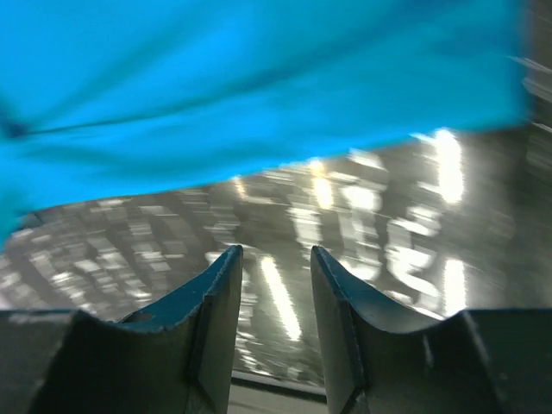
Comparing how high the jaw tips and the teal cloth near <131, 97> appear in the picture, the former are lower.
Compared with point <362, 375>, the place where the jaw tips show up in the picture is higher.
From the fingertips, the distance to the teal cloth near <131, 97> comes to 16.9 cm.
